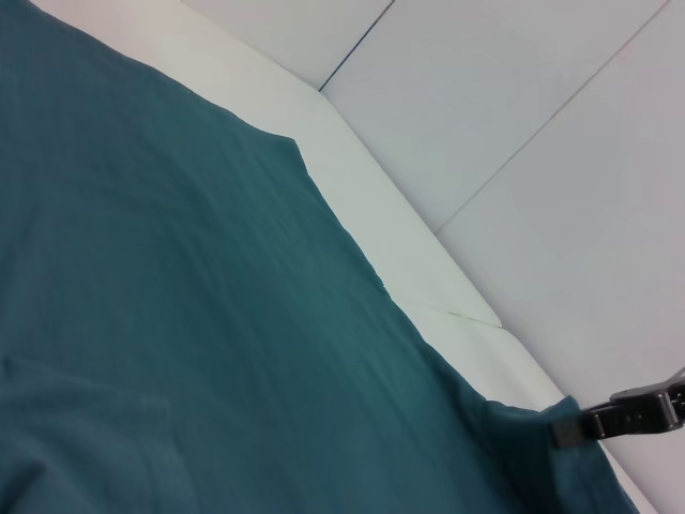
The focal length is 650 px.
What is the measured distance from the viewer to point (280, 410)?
39.0cm

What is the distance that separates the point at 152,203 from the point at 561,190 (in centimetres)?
63.2

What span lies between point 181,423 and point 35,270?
107 millimetres

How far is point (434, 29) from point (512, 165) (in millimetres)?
288

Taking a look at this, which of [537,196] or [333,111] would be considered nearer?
[537,196]

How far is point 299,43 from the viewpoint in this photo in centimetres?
111.2

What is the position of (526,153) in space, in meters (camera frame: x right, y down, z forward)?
(0.278, -0.157, 0.953)

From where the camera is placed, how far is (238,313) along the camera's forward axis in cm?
43.7

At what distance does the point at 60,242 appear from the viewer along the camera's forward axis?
1.191ft

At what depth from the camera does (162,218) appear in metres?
0.46

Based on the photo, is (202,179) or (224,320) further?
(202,179)

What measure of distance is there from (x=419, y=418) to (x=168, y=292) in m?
0.23

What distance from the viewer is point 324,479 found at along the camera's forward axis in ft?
1.22

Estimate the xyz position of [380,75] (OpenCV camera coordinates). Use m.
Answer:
(0.079, -0.325, 1.143)

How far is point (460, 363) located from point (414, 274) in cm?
15.2

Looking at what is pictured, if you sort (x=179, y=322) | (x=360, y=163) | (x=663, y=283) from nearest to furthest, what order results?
(x=179, y=322) < (x=663, y=283) < (x=360, y=163)

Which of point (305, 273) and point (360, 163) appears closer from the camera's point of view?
point (305, 273)

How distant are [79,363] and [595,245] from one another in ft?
2.42

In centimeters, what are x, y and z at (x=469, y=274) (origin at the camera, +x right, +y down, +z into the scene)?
(20.2, 2.0, 98.4)

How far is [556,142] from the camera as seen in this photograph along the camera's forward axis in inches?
36.49

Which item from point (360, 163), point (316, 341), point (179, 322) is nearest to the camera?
point (179, 322)

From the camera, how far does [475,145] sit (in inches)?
39.64

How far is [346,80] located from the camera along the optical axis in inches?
46.77
